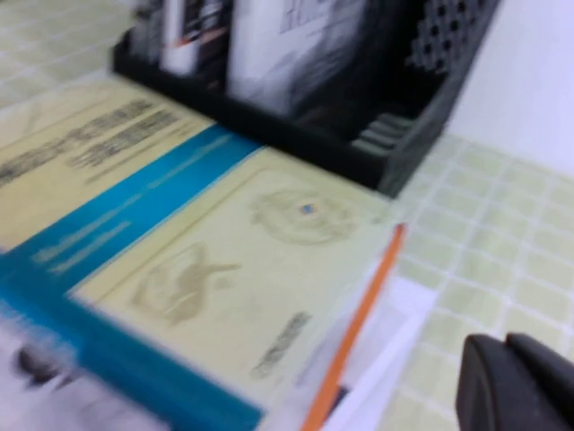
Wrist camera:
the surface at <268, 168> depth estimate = 0.345 meters
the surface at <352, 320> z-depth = 0.283 meters
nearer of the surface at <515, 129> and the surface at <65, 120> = the surface at <65, 120>
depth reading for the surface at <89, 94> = 0.378 meters
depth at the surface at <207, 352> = 0.233 meters
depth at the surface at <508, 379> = 0.091 meters
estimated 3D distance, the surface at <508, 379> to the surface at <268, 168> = 0.265 meters
